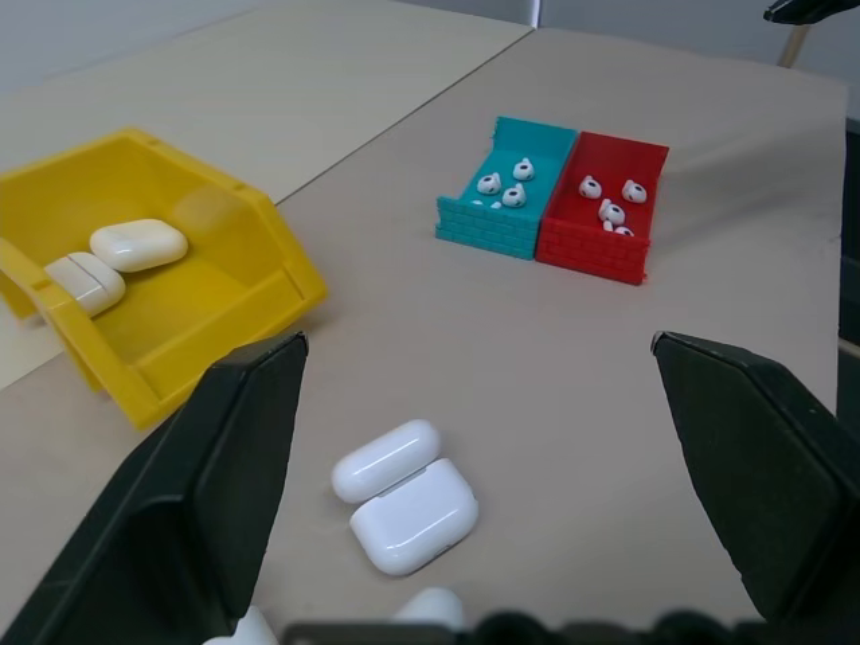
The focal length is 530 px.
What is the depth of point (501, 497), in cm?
22.6
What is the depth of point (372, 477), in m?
0.207
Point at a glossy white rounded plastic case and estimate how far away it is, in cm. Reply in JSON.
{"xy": [422, 516], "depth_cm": 20.6}
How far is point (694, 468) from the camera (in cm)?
8.9
